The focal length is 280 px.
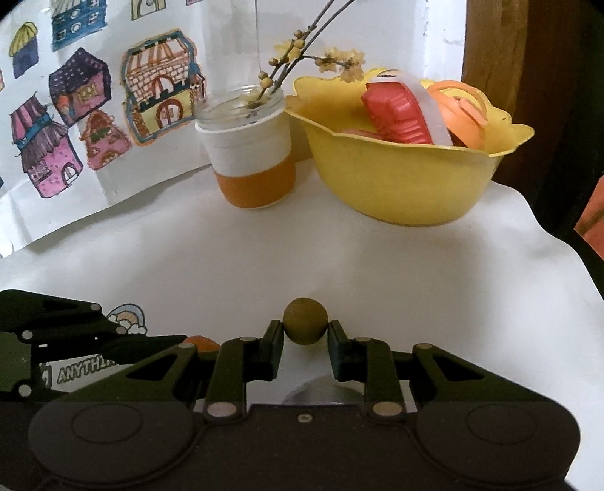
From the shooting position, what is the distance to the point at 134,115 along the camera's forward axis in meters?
0.201

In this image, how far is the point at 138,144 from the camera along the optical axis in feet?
0.725

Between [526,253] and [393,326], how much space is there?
15.6 centimetres

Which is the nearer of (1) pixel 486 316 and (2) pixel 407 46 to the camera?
(1) pixel 486 316

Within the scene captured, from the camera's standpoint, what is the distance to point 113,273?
8.99 inches

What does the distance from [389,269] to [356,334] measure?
6.0 cm

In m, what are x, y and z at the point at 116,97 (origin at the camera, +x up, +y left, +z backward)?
(0.147, 0.169, -0.180)

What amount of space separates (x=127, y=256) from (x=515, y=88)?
1.427 feet

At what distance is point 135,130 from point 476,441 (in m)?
0.303

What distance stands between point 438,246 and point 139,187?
29.3 centimetres

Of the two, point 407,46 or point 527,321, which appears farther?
point 407,46

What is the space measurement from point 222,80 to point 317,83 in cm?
9.7

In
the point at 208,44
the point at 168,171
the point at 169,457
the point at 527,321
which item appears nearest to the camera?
the point at 169,457

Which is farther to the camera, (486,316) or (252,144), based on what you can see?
(252,144)

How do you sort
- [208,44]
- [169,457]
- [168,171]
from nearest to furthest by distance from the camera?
1. [169,457]
2. [208,44]
3. [168,171]

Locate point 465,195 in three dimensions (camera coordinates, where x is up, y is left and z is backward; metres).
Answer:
(0.049, -0.120, -0.182)

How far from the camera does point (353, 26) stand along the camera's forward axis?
0.226 metres

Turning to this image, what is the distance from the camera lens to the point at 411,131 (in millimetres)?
161

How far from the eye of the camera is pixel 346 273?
210mm

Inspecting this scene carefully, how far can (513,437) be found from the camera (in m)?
0.037

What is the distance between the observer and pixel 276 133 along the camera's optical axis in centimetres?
21.2

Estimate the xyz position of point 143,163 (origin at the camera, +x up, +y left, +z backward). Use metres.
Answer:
(0.097, 0.162, -0.237)

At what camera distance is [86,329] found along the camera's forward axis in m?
0.121
